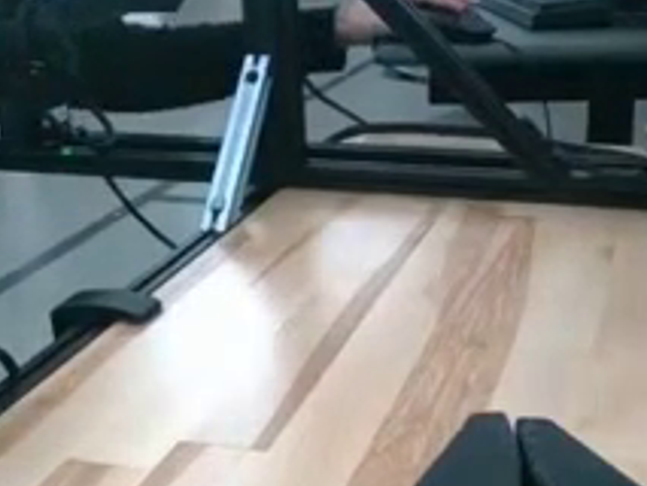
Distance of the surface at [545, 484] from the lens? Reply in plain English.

The surface at [545, 484] has a depth from the camera of 0.085 metres.

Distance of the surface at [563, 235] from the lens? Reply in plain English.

The surface at [563, 235] has a depth from the camera of 0.692 metres.

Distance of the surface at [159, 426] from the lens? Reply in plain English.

The surface at [159, 426] has a depth from the camera of 0.480 metres.

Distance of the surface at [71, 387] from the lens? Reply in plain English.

The surface at [71, 387] has a depth from the camera of 0.522 metres.

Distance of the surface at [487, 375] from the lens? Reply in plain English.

The surface at [487, 375] has a depth from the camera of 0.509 metres.

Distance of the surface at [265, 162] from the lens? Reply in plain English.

The surface at [265, 162] has a depth from the camera of 0.818 metres.

